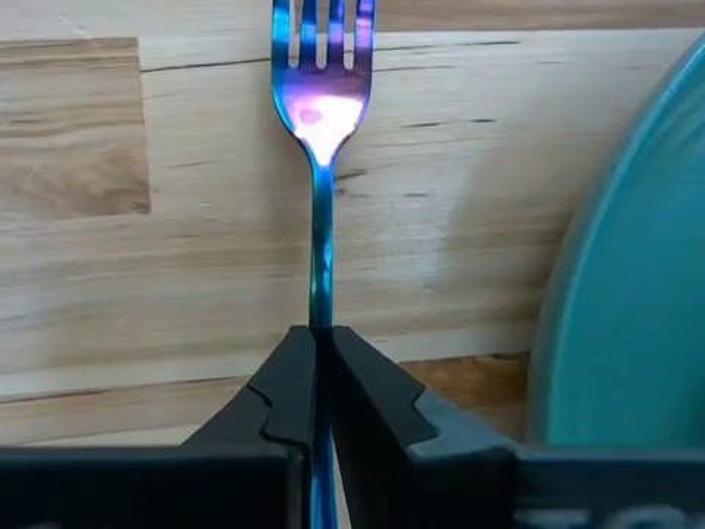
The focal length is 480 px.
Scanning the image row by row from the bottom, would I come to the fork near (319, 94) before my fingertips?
No.
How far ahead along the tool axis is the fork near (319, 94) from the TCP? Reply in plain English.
The fork near (319, 94): 2.2 cm.
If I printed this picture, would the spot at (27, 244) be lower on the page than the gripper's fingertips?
No.
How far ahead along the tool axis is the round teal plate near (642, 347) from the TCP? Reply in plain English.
The round teal plate: 1.9 cm.
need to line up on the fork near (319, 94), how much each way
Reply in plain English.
Adjust 0.2 cm to the left and 5.6 cm up.
